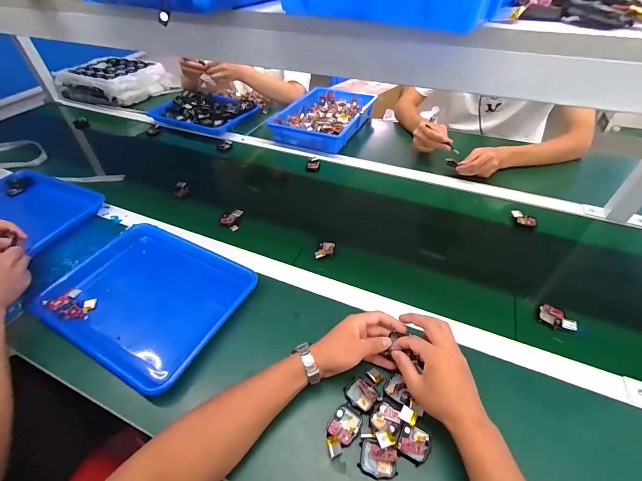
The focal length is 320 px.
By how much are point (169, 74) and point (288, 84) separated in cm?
56.7

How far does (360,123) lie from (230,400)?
874 mm

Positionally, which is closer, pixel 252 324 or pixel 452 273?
pixel 252 324

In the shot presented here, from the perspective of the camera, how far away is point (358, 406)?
17.12 inches

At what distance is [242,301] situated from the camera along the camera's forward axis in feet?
1.78

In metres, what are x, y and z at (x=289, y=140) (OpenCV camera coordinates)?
(-0.096, -0.304, 0.960)

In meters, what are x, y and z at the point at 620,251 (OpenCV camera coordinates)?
(0.694, 0.026, 0.729)

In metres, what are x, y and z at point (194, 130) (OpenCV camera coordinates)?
(-0.410, -0.358, 1.021)

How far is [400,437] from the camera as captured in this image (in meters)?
0.41

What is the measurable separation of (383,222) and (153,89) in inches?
41.15

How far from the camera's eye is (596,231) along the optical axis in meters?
0.75

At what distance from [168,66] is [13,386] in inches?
49.19

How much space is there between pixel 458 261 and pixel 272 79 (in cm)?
84.2

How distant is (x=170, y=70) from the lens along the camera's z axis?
1.30 m

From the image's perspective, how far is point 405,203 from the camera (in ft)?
2.80

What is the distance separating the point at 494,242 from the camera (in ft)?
2.60

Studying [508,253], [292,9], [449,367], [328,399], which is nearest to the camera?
[292,9]

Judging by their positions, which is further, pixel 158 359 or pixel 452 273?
pixel 452 273

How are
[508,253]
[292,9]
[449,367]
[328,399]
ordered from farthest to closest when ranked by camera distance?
[508,253]
[328,399]
[449,367]
[292,9]

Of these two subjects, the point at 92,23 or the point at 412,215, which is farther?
the point at 412,215

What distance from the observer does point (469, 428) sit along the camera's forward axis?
35.0cm

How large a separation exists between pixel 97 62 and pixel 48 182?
29.57 inches

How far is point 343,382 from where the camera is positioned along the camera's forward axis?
459 millimetres
